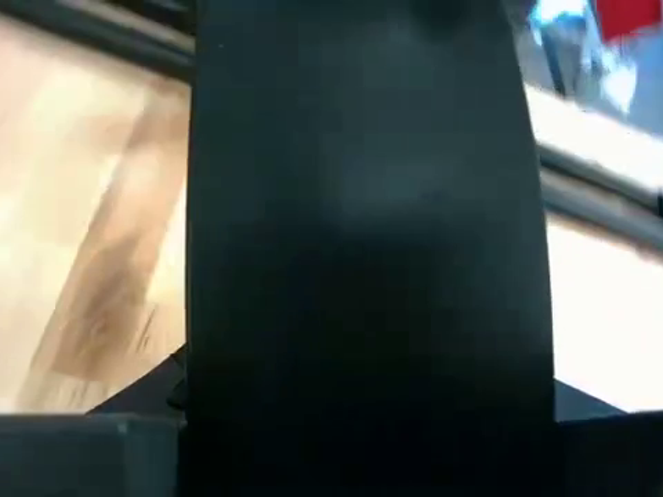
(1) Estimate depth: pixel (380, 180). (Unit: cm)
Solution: about 7 cm
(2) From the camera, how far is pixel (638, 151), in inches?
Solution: about 22 in
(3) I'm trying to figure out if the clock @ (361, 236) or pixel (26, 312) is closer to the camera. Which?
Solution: the clock @ (361, 236)
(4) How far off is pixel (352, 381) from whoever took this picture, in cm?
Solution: about 6 cm
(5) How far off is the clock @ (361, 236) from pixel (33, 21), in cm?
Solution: about 38 cm
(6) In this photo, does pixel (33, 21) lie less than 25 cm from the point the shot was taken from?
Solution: no
